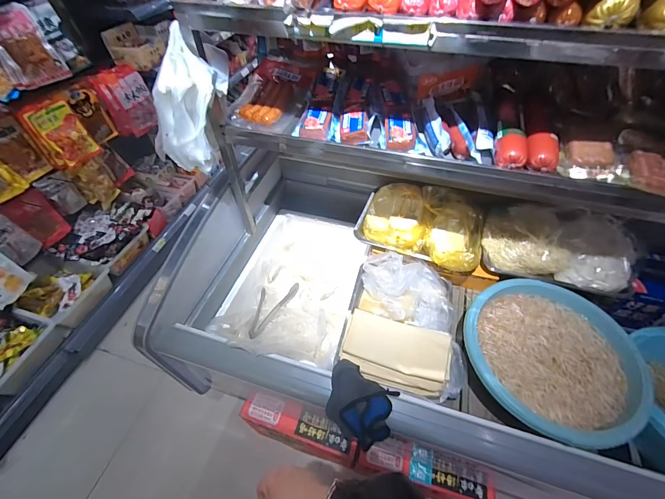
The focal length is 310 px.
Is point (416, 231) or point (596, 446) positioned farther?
point (416, 231)

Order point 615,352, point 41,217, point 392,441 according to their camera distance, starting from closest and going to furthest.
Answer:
point 615,352 < point 392,441 < point 41,217

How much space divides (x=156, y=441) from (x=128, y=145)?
4.727ft

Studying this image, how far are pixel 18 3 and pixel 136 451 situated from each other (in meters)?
1.696

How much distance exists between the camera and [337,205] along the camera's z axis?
1321 mm

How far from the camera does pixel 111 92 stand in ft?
4.471

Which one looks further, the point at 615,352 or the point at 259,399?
the point at 259,399

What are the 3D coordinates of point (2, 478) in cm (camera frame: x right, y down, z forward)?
(-134.3, 93.2, 125.2)

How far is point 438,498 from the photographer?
0.891 metres

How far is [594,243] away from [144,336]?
3.955 ft

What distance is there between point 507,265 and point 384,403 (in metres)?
0.548

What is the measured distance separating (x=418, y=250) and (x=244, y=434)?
3.407 feet

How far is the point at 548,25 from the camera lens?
0.470 meters

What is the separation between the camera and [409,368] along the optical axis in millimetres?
760

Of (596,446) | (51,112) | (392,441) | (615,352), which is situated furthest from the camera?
(51,112)

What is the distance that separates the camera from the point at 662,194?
57.3 cm

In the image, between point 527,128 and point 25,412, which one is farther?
point 25,412

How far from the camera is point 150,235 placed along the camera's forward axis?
1666 mm

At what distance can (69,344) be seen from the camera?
137.9 cm

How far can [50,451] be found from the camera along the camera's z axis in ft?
4.559

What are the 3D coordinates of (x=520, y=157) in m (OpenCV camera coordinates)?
(0.385, -0.187, 0.628)

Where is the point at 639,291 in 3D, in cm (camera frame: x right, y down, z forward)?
(89.5, 12.2, 89.4)

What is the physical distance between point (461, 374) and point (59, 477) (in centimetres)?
185.7
